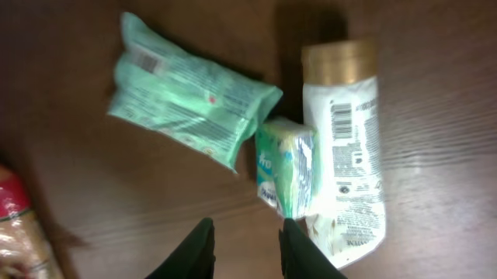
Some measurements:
[request] If the wrist camera were remounted upside down, on which side of the gripper would the printed barcode near <340, 108> show up in its photos, right or left?
[reply] left
[request] Gust hitting the printed barcode near <340, 108> on its centre-facing side: would it move left or right in the photo?
[reply] right
[request] Which of the green packet near <183, 97> or the teal packet near <285, 139> sits with a smaller gap to the image's lower border?
[reply] the teal packet
